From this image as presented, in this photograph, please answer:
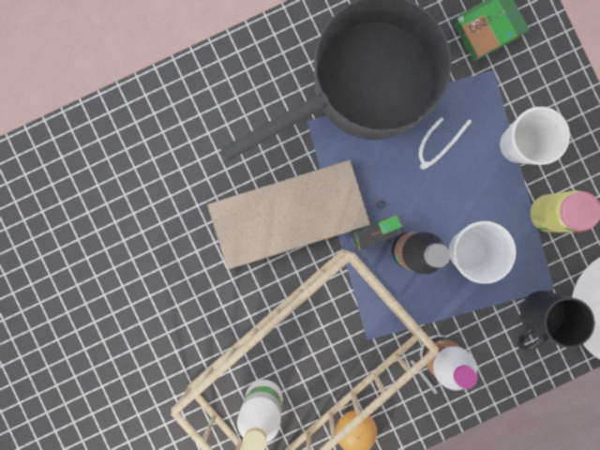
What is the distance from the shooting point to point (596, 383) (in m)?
1.60

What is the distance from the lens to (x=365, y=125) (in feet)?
3.66

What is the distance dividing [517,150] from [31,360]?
0.83 meters

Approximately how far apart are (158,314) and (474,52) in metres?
0.66

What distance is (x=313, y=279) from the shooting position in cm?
110.7

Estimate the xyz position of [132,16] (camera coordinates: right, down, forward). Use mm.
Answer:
(-439, -548, 1815)

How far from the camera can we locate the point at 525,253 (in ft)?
3.67

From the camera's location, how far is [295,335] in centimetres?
111.9

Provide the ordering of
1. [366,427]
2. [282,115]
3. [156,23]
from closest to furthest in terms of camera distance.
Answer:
[282,115], [366,427], [156,23]

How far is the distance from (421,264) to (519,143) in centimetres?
31.3

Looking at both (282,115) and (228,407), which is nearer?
(282,115)

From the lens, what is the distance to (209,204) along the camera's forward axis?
1086 millimetres

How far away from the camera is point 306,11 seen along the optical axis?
112.2 centimetres

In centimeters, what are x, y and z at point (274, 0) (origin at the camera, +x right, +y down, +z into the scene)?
(-6.8, -58.9, 181.5)

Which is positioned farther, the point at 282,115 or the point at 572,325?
the point at 572,325

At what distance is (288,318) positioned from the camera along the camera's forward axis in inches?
44.06

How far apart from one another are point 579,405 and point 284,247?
0.87m
